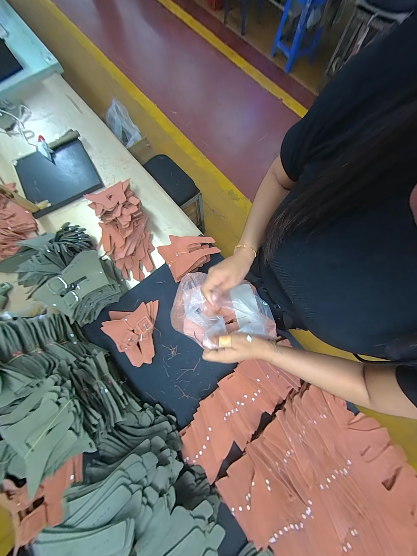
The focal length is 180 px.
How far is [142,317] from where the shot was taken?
0.60 meters

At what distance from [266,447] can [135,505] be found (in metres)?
0.32

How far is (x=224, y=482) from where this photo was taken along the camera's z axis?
19.59 inches

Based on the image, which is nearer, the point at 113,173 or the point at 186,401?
the point at 186,401

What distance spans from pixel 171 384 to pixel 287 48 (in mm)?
2850

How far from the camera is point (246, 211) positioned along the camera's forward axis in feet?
5.09

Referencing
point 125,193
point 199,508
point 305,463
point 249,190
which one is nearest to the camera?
point 199,508

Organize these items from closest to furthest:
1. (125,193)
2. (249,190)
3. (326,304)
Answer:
(326,304) < (125,193) < (249,190)

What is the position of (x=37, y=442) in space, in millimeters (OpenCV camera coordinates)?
(-345, 332, 365)

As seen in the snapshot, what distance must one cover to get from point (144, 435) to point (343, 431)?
0.55m

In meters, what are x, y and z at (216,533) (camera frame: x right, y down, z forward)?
(0.018, 0.580, 0.409)

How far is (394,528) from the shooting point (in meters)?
0.45

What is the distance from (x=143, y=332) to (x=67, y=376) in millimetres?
206

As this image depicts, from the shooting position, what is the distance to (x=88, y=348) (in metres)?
0.56

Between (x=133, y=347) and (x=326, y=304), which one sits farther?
(x=133, y=347)

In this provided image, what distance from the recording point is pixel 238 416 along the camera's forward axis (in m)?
0.54

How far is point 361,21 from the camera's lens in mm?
1401

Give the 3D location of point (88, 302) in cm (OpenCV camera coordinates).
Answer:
(-37.0, 7.6, 55.5)

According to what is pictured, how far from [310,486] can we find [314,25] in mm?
3047

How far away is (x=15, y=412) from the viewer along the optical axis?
1.263ft

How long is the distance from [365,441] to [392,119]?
29.69 inches

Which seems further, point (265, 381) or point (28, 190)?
point (28, 190)

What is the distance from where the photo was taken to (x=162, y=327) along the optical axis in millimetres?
620
